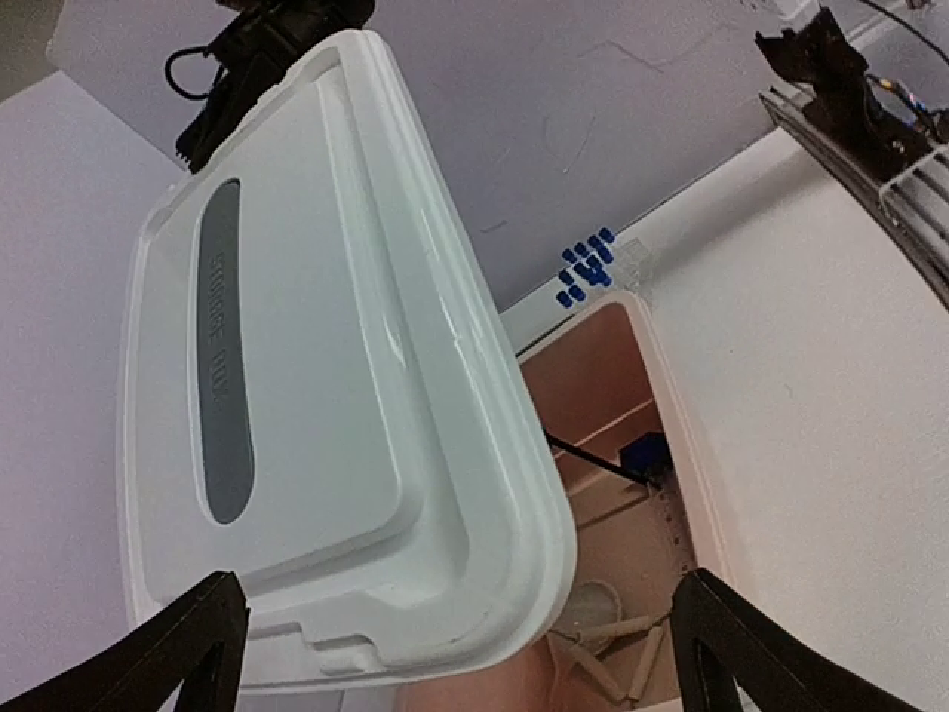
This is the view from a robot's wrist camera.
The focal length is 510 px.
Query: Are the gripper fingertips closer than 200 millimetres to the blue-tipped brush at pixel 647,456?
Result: no
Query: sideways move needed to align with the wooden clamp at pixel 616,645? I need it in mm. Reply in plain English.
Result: 118 millimetres to the right to line up with the wooden clamp at pixel 616,645.
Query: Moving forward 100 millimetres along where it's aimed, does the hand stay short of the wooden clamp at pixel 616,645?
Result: yes
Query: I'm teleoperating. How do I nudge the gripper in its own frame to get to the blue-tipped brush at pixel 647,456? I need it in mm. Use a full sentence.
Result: Go 146 millimetres to the right, 149 millimetres down and 240 millimetres forward.
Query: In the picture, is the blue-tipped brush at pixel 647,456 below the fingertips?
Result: No.
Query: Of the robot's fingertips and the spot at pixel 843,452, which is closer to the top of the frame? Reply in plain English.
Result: The spot at pixel 843,452 is nearer the top of the frame than the robot's fingertips.
